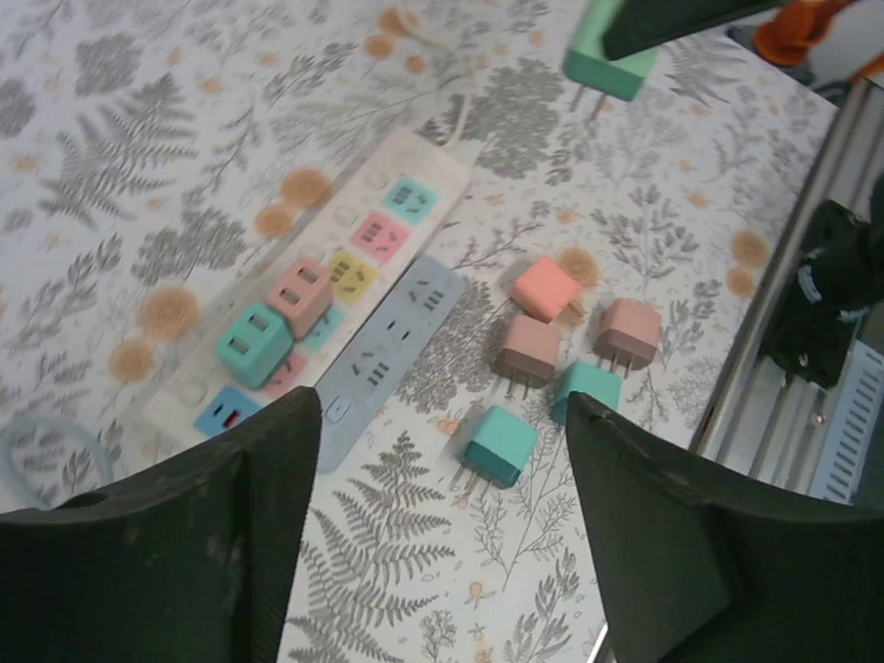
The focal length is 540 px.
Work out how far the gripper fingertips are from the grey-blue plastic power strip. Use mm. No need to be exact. 233mm
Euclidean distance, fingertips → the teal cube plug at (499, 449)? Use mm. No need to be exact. 235mm
